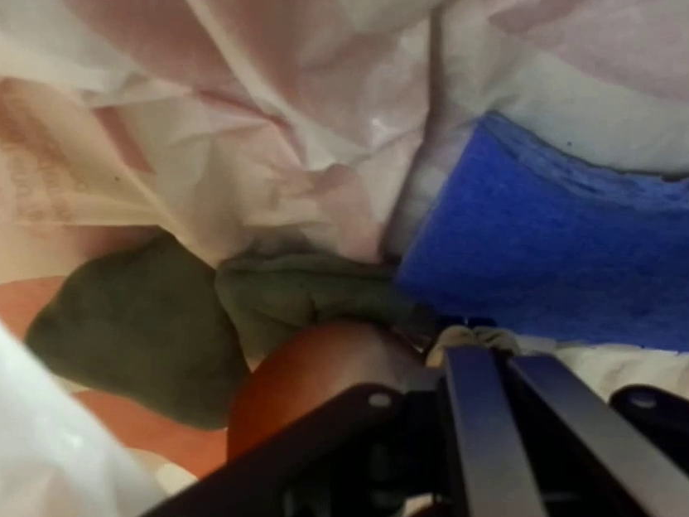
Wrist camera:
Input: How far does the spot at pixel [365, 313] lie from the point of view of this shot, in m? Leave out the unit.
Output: 0.172
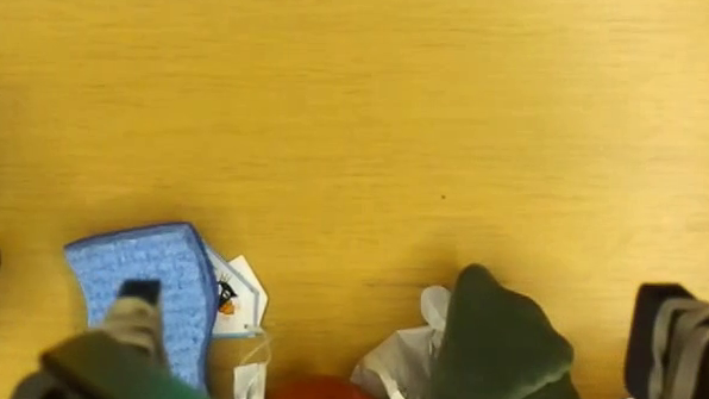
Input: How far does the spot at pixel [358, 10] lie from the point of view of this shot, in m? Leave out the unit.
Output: 0.416
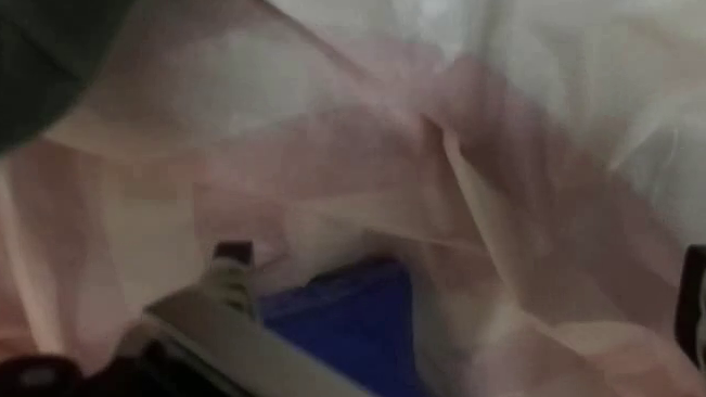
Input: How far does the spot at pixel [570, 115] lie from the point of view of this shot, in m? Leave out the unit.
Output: 0.189
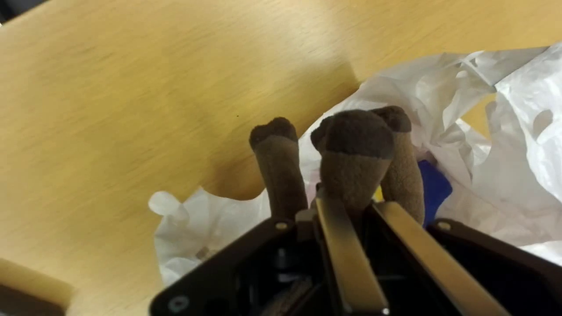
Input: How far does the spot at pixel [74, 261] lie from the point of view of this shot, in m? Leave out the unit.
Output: 0.309
